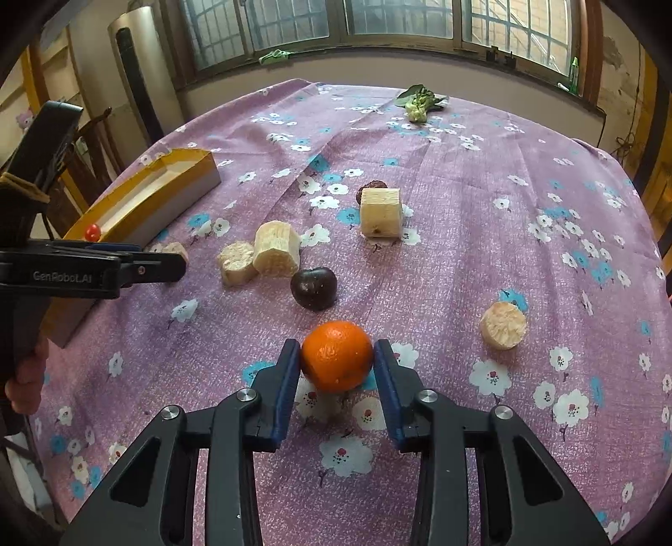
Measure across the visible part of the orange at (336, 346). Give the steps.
True size ≈ 3.3 cm
Opposite edges: (336, 321), (338, 392)
Apparent size = √((338 - 336)² + (392 - 321)²) = 71 px
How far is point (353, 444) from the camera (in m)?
0.109
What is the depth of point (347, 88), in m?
0.523
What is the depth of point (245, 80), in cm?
120.5
